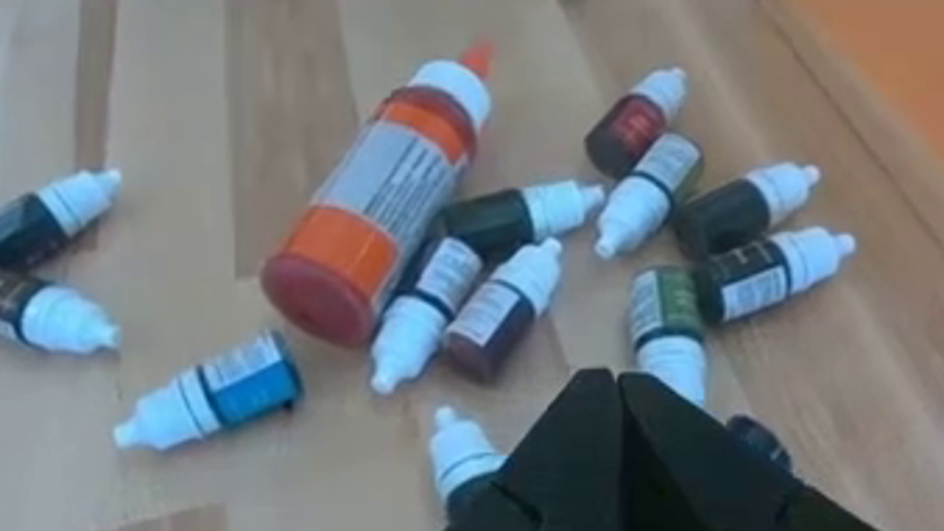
When the small food coloring vial seen at (26, 230) is pulled away from the larger red-orange bottle seen at (330, 275), which side of the small food coloring vial seen at (26, 230) goes first, right or left? Left
Seen from the camera, is the motion right or left when the hand shifts sideways from where the larger red-orange bottle seen at (330, 275) is to where the small food coloring vial seen at (26, 230) is? Left
